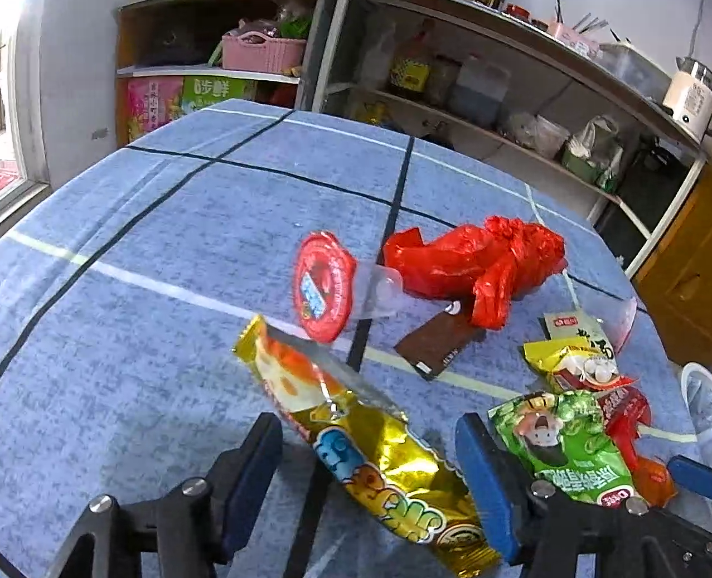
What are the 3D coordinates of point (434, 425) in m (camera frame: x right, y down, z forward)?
(0.034, 0.058, 0.136)

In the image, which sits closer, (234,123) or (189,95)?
(234,123)

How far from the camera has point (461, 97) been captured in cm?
91.2

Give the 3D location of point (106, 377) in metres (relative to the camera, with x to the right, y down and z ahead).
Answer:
(-0.106, 0.034, 0.113)

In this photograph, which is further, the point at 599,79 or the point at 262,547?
the point at 599,79

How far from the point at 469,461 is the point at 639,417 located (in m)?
0.141

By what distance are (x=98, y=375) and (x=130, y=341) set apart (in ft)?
0.073

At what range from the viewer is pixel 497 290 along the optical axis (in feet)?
0.554

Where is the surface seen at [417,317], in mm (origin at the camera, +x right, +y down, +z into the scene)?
(33, 15, 183)

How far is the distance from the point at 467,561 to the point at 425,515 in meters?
0.025

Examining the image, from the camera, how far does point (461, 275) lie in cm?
17.7

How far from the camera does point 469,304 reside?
18.1 centimetres

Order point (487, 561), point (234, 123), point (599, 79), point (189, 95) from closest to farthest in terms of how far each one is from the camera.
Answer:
point (487, 561) → point (234, 123) → point (599, 79) → point (189, 95)

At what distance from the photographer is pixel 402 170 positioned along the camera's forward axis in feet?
1.108

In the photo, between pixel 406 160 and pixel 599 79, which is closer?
pixel 406 160

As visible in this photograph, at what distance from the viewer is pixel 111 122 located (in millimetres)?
857

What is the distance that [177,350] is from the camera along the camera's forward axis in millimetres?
133

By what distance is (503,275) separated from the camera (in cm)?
17.5

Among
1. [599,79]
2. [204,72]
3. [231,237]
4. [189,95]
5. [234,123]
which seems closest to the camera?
[231,237]

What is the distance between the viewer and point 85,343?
12.1cm

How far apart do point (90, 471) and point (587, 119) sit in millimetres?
1420

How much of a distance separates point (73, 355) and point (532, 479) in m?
0.183

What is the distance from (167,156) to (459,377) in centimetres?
29.8
